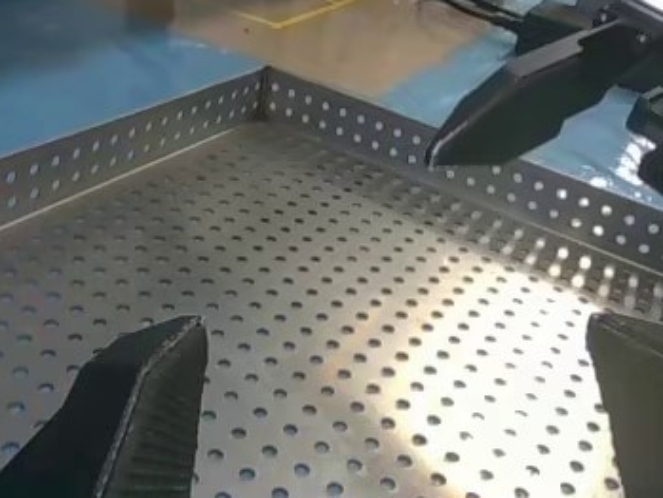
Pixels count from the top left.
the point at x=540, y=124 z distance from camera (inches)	8.1
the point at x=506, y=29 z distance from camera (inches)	36.4
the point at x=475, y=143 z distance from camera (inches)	7.7
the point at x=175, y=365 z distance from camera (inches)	3.5
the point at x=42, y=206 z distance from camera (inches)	15.8
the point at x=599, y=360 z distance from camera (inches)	4.0
